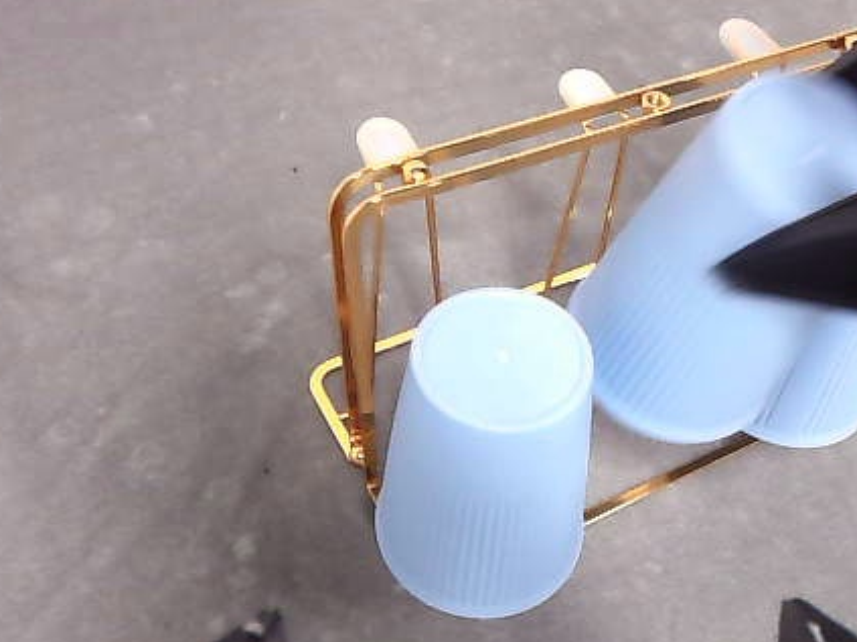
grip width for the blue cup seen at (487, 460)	6.6 centimeters
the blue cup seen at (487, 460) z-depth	27.8 centimeters
